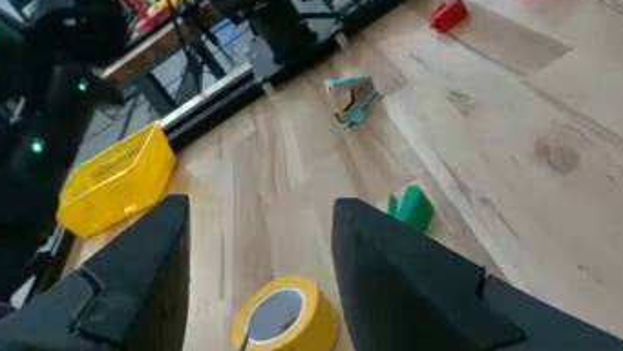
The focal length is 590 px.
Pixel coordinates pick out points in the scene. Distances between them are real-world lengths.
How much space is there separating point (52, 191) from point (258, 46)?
463mm

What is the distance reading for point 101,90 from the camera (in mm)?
448

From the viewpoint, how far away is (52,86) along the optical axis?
0.422 meters

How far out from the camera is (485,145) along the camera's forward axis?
16.68 inches

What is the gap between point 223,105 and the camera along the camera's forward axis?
762 millimetres

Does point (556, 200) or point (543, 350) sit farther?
point (556, 200)

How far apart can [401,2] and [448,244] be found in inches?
17.34

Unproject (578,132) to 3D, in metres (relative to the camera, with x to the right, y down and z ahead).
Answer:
(0.158, -0.027, 0.383)

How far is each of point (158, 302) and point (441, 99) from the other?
45.7 cm

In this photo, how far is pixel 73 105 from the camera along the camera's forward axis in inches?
16.80

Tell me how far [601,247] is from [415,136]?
19.0 cm

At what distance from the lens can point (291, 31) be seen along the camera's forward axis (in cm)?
72.6

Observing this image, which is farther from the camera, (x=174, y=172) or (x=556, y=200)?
(x=174, y=172)

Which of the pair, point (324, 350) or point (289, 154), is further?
point (289, 154)

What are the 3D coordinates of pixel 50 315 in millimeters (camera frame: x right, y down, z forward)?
(-29, 15, 62)

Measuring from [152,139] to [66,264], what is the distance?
18.2 cm

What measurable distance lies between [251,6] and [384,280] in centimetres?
65.1

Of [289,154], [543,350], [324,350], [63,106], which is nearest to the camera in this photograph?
[543,350]

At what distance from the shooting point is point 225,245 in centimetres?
51.1

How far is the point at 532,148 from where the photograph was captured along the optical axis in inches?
15.56

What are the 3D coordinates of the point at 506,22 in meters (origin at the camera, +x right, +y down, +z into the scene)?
(0.167, -0.134, 0.539)

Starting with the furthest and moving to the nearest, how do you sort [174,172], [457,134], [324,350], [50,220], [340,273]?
1. [174,172]
2. [457,134]
3. [50,220]
4. [324,350]
5. [340,273]

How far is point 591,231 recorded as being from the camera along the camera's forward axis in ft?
1.062
